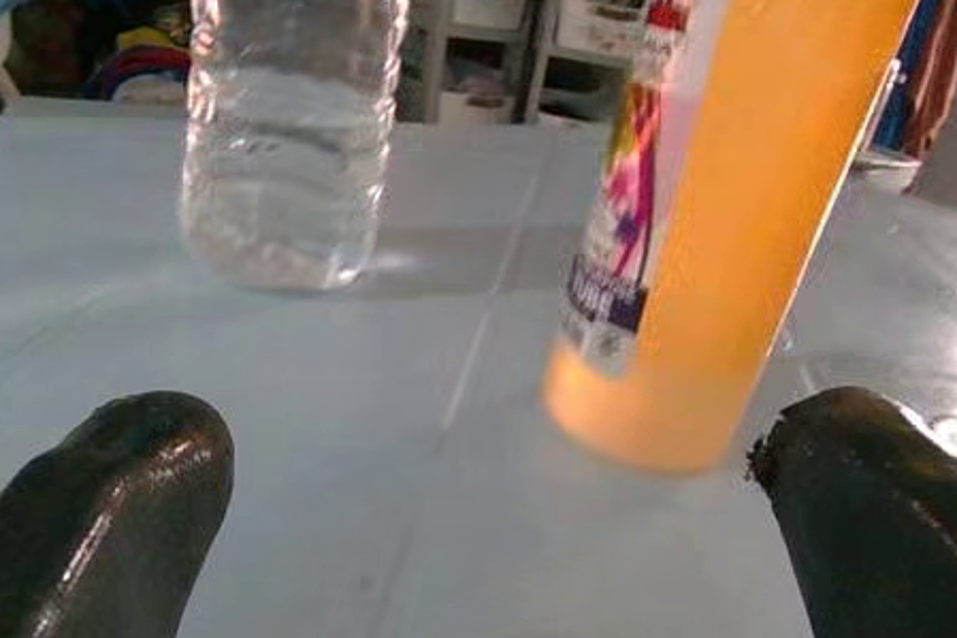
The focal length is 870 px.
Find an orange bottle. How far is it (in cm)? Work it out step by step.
Position in the image: (742, 178)
Edge pixels: (625, 101), (841, 188)
Size in pixels = sqrt((841 - 625)**2 + (188 - 101)**2) = 233 px
Real size ~ 5.2 cm
Depth = focal length * real size / size in pixels = 870 * 5.2 / 233 = 19.4 cm
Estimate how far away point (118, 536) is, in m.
0.07
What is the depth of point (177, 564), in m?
0.09
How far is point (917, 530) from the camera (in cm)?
7.4
